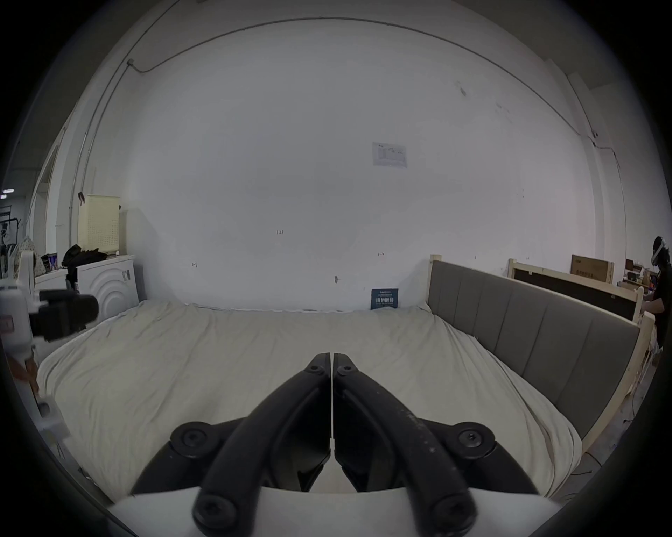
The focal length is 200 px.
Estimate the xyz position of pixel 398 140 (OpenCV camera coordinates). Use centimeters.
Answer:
(40.3, -84.1, 108.1)

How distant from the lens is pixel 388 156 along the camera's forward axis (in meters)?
1.10

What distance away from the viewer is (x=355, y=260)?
1.19 meters

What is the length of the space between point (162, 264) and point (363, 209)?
1.52 m

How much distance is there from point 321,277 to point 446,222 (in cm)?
90.3

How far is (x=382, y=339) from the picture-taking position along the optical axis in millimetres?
785

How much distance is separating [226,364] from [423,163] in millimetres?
1497

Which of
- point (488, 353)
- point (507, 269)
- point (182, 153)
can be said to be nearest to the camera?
point (488, 353)

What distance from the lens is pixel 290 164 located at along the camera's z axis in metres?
1.08

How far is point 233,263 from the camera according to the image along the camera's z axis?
45.56 inches

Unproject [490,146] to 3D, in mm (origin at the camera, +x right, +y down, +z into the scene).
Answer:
(1251, -997, 1085)

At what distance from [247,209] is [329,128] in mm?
728

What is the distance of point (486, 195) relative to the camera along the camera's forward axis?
1.15m

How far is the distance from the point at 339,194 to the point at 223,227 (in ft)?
2.48

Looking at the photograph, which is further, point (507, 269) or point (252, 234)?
point (507, 269)

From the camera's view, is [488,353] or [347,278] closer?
[488,353]

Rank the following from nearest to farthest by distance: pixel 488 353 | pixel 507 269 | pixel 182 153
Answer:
pixel 488 353 < pixel 182 153 < pixel 507 269

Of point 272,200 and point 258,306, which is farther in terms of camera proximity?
point 258,306

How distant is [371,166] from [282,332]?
105.7cm

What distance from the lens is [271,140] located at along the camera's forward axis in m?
1.04

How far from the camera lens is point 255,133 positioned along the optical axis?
1.03 meters

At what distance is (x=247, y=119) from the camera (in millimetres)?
1001

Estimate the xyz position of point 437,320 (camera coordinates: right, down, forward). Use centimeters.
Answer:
(51.0, 26.1, 90.0)
